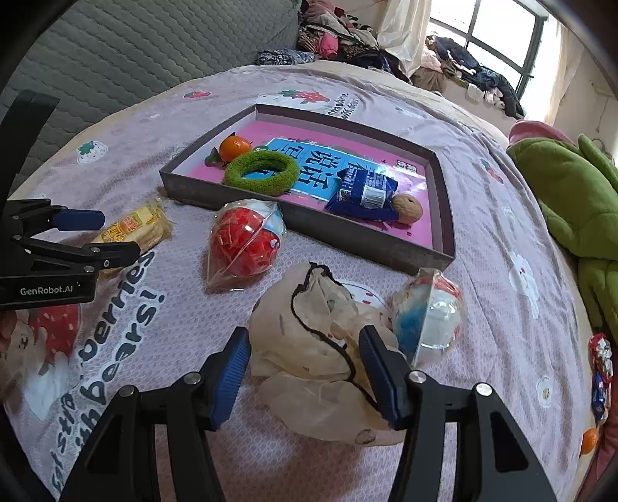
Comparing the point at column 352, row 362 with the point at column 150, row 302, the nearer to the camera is the point at column 352, row 362.
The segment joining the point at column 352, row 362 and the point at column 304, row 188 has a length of 7.6 inches.
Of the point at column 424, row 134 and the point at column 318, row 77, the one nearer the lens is the point at column 424, row 134.
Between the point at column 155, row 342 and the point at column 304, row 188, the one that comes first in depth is the point at column 155, row 342.
